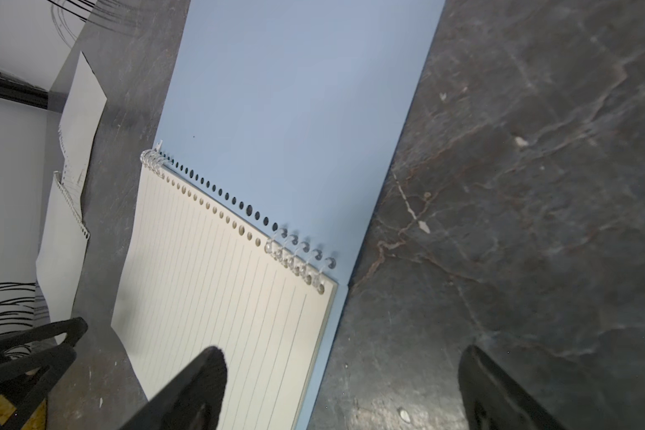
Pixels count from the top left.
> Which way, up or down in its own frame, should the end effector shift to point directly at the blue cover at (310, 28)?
Up.
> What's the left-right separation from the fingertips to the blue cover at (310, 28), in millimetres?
22 mm left.
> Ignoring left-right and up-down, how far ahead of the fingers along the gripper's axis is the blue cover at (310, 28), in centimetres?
~14.1 cm.
